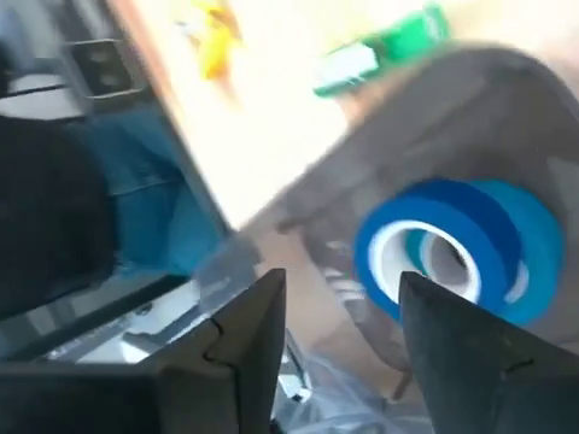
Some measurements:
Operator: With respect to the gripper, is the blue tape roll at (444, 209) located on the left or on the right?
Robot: right
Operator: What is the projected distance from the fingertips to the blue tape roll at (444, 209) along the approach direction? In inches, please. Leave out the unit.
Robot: 1.2
